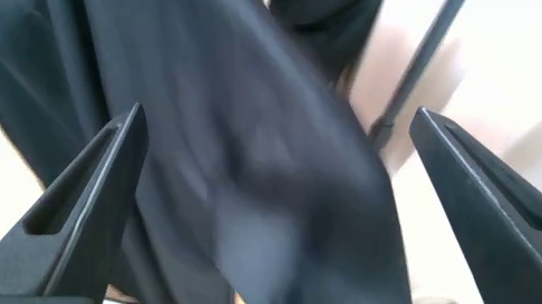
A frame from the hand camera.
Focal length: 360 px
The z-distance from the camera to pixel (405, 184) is 31.7 in.
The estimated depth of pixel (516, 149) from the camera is 24.9 in.
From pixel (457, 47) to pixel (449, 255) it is 18.2 in.
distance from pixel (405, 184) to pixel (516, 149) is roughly 9.0 in
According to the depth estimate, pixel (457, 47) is 22.7 in from the camera.
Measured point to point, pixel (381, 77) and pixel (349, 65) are 2.8 in apart.
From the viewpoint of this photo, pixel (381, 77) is 29.0 in away.
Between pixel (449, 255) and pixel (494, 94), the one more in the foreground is pixel (494, 94).
